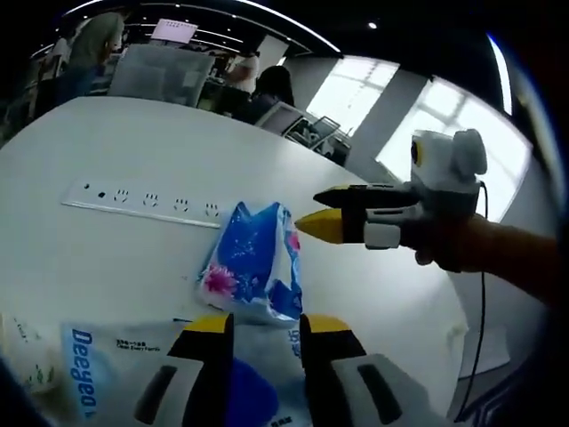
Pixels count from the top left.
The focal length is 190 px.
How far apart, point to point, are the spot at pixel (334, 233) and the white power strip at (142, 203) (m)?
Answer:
Around 0.226 meters
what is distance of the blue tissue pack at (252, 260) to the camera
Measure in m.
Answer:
Around 0.175 meters
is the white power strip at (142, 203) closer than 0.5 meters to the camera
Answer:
Yes
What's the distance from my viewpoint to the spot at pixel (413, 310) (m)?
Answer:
Around 0.298 meters
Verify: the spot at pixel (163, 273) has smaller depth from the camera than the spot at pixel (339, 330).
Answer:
No
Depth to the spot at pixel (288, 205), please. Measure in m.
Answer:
Around 0.344 meters
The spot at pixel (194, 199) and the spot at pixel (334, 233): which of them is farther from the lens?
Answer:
The spot at pixel (194, 199)
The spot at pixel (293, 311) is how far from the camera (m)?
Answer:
Around 0.165 meters
